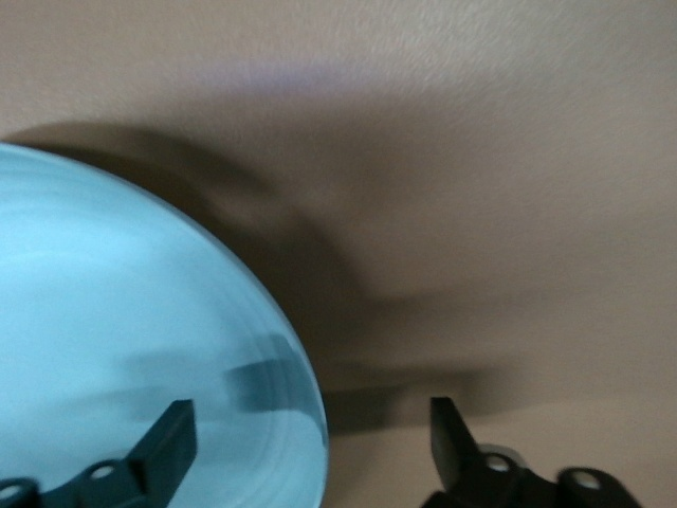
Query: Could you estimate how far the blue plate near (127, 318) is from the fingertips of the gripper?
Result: 3 inches.
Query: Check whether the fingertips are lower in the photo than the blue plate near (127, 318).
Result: Yes.
